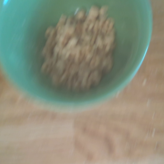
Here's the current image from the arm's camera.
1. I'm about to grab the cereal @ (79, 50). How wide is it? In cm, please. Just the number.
8.3
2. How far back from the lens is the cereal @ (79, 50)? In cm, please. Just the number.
25.0
